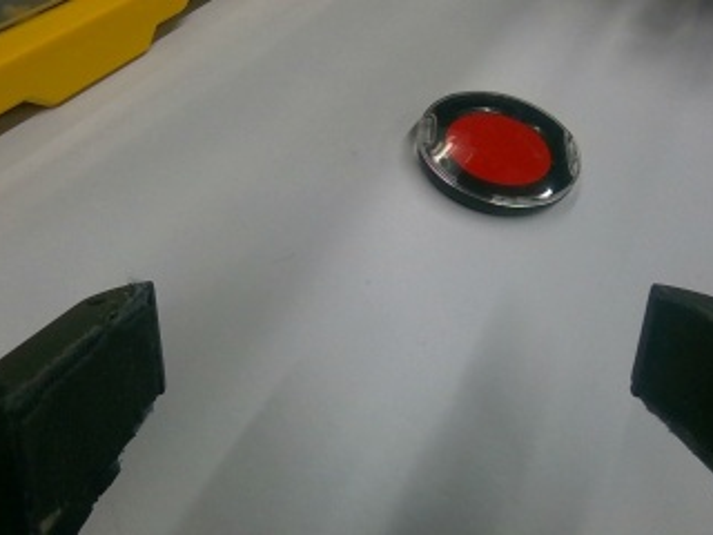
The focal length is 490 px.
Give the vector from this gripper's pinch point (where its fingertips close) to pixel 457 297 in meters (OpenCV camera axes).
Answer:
(0.023, 0.002, 0.043)

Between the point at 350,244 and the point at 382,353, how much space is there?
4.1cm

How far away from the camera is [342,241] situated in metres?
0.165

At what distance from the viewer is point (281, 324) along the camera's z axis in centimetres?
14.5

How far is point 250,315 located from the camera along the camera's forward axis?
0.146 metres

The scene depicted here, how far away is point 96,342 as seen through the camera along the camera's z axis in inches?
2.67

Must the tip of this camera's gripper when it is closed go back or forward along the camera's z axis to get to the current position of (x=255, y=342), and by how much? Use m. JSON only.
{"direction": "forward", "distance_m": 0.027}

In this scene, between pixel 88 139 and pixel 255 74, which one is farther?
pixel 255 74

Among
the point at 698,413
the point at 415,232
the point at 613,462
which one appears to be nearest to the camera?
the point at 698,413

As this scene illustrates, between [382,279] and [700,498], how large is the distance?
0.105 m

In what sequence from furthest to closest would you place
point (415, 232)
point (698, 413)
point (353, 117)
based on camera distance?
point (353, 117) → point (415, 232) → point (698, 413)

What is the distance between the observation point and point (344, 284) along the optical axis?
15.5 cm

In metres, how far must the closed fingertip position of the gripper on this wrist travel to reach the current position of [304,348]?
0.040

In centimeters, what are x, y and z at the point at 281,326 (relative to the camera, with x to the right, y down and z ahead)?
(-2.2, 1.8, 14.4)

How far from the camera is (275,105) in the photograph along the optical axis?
0.663 ft

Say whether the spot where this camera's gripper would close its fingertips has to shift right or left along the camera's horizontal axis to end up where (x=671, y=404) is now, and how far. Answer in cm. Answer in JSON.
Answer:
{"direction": "right", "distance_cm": 4.3}

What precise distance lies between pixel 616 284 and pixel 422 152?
0.082 meters

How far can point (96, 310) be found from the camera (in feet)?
0.243

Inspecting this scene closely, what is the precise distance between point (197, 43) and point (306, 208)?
112mm

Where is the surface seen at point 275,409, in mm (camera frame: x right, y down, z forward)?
(-22, 38, 130)

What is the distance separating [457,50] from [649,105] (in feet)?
0.308

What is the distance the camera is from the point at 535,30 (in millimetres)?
258

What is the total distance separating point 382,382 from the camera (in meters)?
0.137

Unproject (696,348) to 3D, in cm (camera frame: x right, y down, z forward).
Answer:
(5.3, 1.3, 7.5)

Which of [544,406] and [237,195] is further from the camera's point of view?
[237,195]

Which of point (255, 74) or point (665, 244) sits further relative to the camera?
point (255, 74)

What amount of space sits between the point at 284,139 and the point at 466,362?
0.110 m
